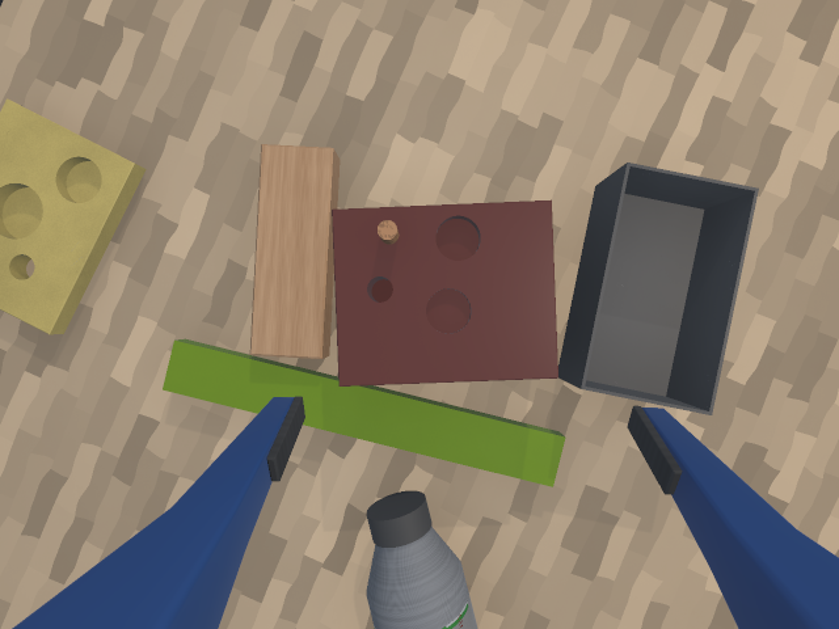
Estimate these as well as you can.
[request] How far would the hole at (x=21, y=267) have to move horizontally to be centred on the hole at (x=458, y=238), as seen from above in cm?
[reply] 23
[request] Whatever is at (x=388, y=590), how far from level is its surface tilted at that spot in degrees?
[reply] 37
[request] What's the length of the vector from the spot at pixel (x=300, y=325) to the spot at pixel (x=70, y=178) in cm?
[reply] 15
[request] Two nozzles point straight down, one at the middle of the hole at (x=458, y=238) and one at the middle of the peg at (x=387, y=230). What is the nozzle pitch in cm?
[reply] 3
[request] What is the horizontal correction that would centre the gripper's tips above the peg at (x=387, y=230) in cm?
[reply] 7
